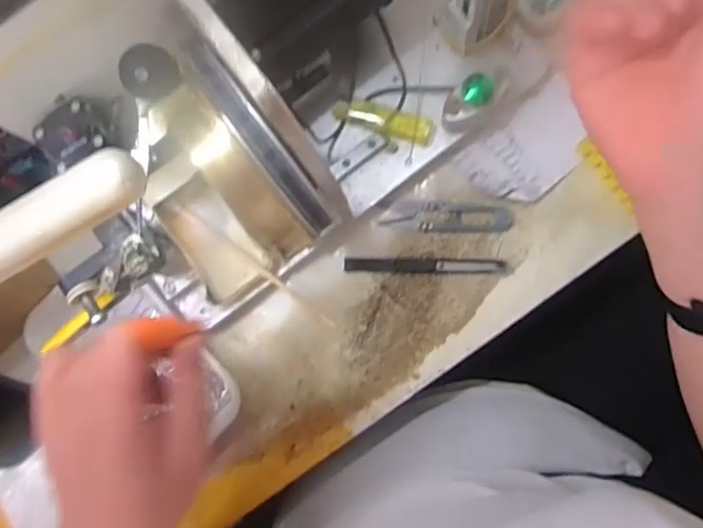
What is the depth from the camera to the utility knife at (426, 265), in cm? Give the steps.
Edges: (343, 265), (508, 266)
Physical span parallel to the image plane ~ 12.7 cm
Span in pixels = sqrt((508 - 343)**2 + (266 - 265)**2) = 165 px
Focal length ~ 590 px
Depth = focal length * physical span / span in pixels = 590 * 12.7 / 165 = 45.4 cm
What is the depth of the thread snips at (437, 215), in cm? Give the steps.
Edges: (383, 214), (513, 221)
Physical span parallel to the image plane ~ 10.1 cm
Span in pixels = sqrt((513 - 383)**2 + (221 - 214)**2) = 130 px
Depth = focal length * physical span / span in pixels = 590 * 10.1 / 130 = 45.8 cm
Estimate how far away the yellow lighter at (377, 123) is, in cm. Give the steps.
Edges: (332, 107), (433, 134)
Physical span parallel to the image plane ~ 7.9 cm
Span in pixels = sqrt((433 - 332)**2 + (134 - 107)**2) = 105 px
Depth = focal length * physical span / span in pixels = 590 * 7.9 / 105 = 44.4 cm
